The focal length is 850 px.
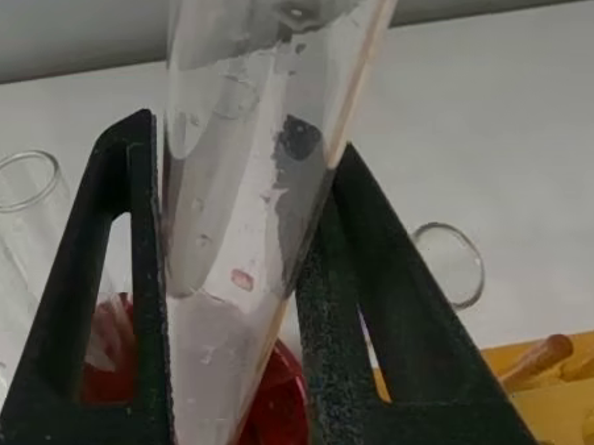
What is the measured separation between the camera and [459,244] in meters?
0.367

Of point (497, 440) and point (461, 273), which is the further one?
point (461, 273)

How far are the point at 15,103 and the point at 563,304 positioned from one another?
0.809 ft

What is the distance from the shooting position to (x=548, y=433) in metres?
0.248

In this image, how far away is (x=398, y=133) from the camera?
1.268ft

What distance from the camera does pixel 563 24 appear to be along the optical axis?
1.379ft

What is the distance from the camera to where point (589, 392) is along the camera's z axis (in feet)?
0.831

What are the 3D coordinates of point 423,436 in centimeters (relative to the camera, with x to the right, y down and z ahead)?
(1.1, 1.9, 8.0)

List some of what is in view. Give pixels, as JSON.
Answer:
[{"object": "clear tube", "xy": [273, 99]}]

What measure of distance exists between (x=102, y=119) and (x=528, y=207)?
0.612ft

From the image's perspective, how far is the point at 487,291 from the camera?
360mm

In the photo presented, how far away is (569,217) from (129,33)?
0.670 ft

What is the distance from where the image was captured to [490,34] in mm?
414

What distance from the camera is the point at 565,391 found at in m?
0.254

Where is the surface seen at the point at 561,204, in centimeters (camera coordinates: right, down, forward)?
(10.8, -0.8, 38.0)

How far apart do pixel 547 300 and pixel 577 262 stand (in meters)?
0.022
